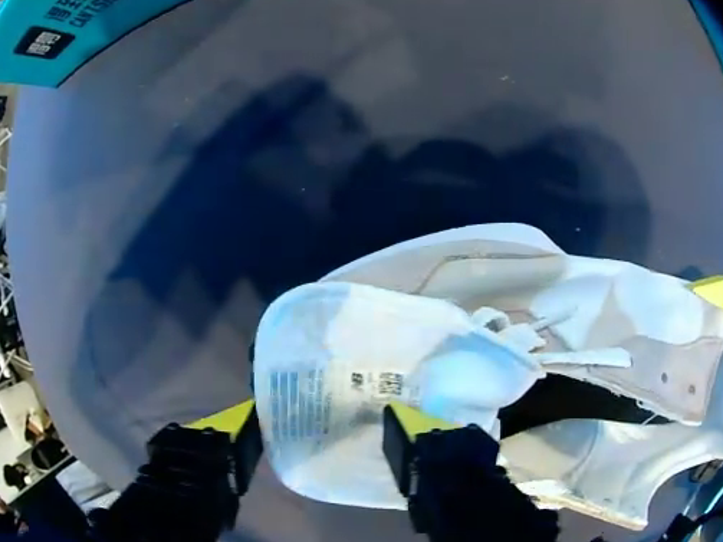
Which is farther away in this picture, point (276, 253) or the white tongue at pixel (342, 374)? point (276, 253)
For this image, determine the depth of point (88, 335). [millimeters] 212 mm
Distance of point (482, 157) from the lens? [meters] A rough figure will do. 0.14 m
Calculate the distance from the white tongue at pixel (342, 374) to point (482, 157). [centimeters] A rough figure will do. 12 cm
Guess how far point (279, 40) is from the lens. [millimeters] 137 mm
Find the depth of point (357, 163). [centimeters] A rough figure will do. 15 cm
